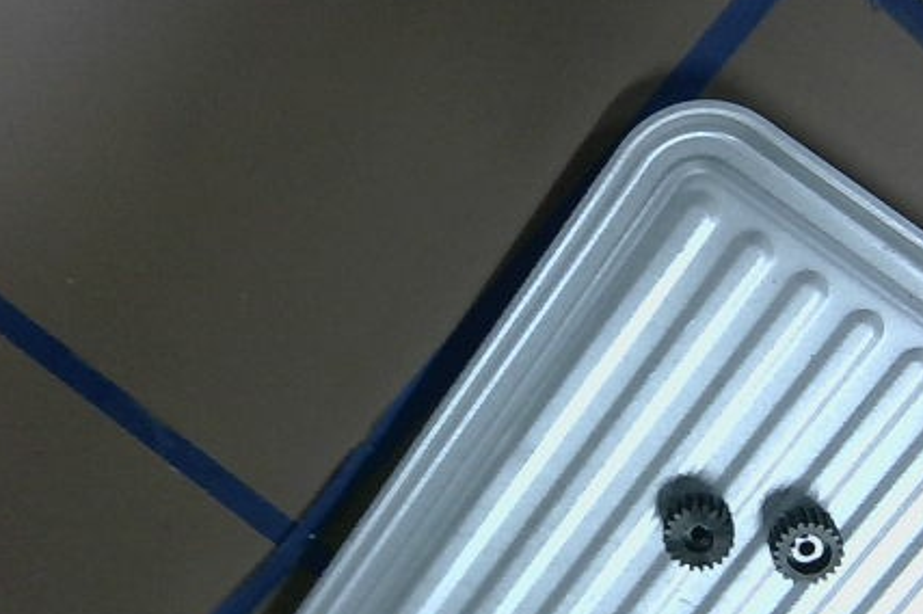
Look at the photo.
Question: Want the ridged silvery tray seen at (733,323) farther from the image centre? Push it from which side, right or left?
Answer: left

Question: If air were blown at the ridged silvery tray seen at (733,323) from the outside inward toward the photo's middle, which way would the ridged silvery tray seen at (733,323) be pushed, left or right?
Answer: left

